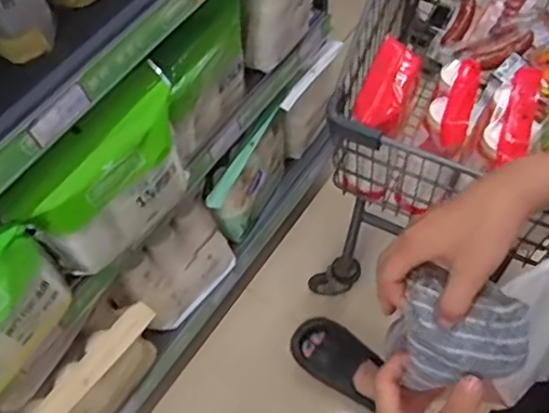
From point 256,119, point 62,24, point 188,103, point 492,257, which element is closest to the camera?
point 492,257

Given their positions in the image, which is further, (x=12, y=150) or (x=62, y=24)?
(x=62, y=24)

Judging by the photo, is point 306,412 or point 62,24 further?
point 306,412

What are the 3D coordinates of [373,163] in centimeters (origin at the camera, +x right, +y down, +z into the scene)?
(14.2, -6.1, 87.4)

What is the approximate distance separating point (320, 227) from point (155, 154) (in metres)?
1.03

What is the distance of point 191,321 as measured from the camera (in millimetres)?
1254

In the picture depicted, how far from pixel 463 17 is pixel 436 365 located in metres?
0.90

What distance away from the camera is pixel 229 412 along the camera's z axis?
130.7cm

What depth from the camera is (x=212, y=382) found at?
133.6cm

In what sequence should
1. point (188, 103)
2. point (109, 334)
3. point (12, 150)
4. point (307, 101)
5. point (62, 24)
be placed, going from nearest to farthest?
point (12, 150) → point (62, 24) → point (188, 103) → point (109, 334) → point (307, 101)

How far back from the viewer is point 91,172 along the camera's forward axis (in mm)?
769

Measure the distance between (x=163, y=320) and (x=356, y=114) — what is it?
0.58 meters

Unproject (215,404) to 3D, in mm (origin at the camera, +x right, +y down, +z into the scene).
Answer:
(-123, 416, 1317)

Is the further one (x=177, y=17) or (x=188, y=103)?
(x=188, y=103)

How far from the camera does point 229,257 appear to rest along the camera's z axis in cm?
123.6

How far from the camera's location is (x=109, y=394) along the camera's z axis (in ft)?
3.39

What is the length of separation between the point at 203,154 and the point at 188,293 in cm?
30.0

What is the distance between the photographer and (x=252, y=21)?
3.123ft

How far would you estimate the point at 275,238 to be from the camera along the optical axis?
56.98 inches

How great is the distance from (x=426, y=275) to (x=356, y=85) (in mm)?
526

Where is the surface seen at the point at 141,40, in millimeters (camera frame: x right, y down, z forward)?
(-158, -197, 728)

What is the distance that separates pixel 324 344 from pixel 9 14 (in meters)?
0.82

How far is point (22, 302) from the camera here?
0.76 m
